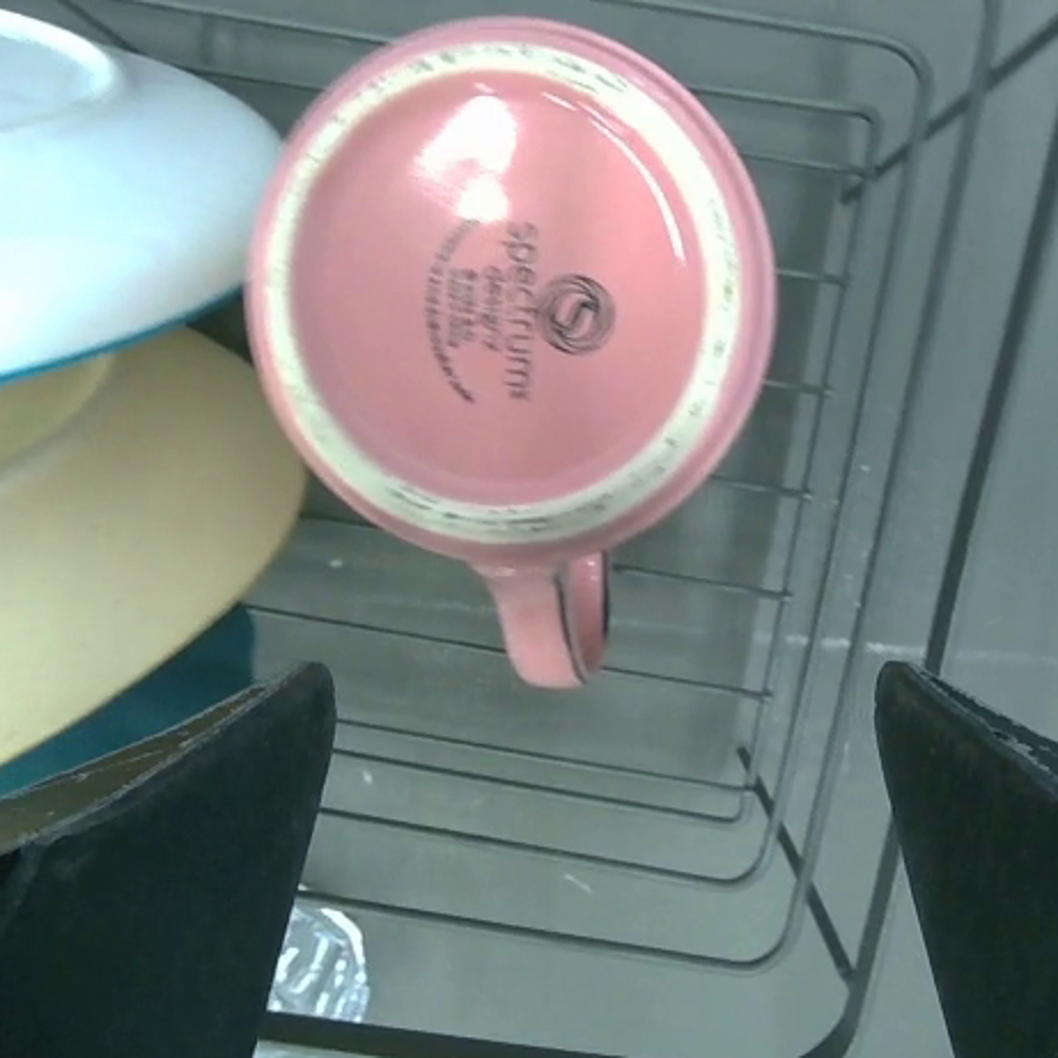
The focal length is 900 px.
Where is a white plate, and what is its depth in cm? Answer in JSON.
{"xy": [79, 184], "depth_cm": 15.5}
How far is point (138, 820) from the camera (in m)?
0.09
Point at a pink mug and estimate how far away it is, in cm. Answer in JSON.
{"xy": [512, 258], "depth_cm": 14.0}
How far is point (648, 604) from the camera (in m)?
0.29
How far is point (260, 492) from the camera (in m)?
0.20
